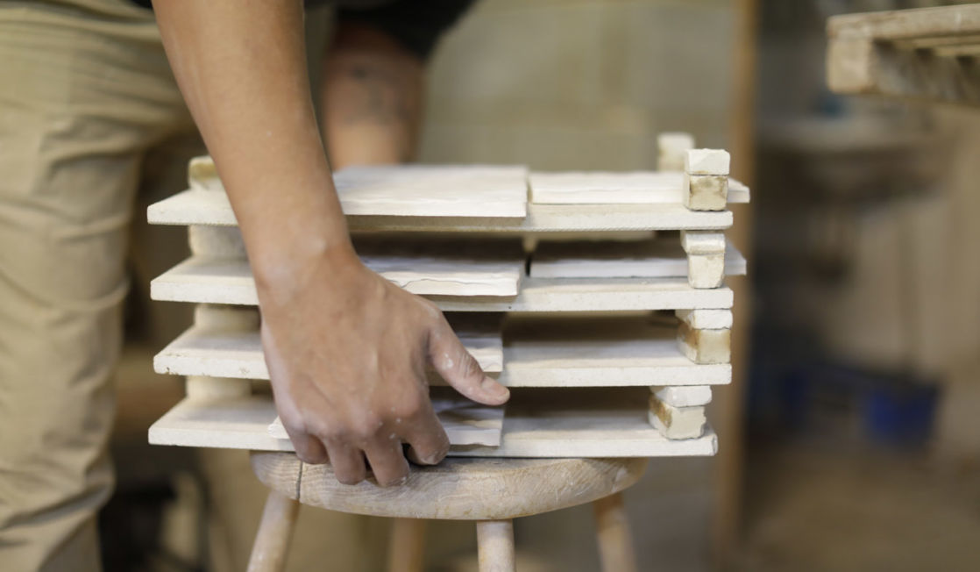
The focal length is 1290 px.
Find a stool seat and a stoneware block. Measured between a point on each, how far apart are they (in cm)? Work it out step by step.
Stool seat: at (455, 487), depth ≈ 84.0 cm
Stoneware block: at (226, 317), depth ≈ 91.6 cm
Difference in the image plane ≈ 19.6 cm
Depth difference = 91.6 − 84.0 = 7.6 cm
Straight-line distance = √(difference in the image plane² + depth difference²) = √(19.6² + 7.6²) = 21.0 cm
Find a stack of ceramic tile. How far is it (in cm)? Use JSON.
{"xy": [507, 300], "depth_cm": 84.4}
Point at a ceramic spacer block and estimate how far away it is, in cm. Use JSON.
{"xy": [216, 389], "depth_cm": 91.9}
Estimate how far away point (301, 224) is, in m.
0.78
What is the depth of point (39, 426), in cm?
95.8
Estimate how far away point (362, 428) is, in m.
0.78
